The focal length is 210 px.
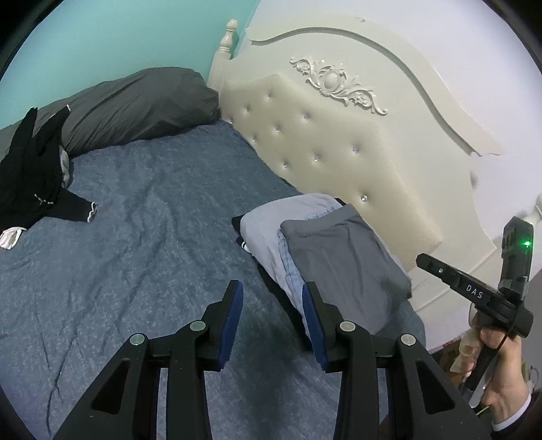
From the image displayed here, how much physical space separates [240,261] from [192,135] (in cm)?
59.5

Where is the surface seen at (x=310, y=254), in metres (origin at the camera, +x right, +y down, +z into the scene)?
(0.065, 0.033, 0.352)

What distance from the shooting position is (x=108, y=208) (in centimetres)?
44.2

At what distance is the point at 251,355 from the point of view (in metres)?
0.351

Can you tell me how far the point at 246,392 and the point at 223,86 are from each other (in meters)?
1.141

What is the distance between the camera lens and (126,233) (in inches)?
16.72

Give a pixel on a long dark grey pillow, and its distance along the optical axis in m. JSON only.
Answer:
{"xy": [136, 104], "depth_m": 0.543}

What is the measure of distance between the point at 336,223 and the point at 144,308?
1.385 feet

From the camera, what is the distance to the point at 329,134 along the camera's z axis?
56.0 centimetres

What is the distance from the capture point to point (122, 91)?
50.7cm

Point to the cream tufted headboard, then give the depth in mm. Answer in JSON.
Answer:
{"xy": [322, 145], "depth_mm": 590}

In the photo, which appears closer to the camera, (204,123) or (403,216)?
(403,216)

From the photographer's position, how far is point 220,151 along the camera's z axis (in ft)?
2.429

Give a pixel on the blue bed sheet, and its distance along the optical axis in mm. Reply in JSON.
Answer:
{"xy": [152, 219], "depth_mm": 479}

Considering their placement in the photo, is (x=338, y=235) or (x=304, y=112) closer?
(x=338, y=235)

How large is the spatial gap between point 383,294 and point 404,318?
27.0 centimetres

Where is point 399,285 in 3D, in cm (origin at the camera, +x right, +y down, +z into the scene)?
(23.7, 9.5, 33.4)

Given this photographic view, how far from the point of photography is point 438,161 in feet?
1.223

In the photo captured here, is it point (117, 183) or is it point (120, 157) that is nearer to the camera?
point (117, 183)

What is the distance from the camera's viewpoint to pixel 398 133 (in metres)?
0.423
